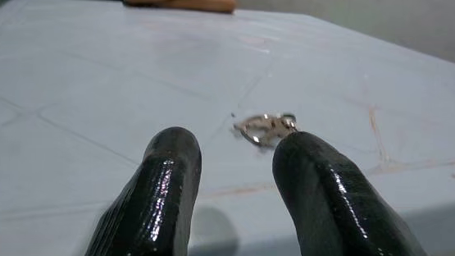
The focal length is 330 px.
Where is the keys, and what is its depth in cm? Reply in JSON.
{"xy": [266, 126], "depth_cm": 23.7}
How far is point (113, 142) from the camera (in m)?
0.19
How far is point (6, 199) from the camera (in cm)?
13.9
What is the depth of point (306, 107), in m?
0.28
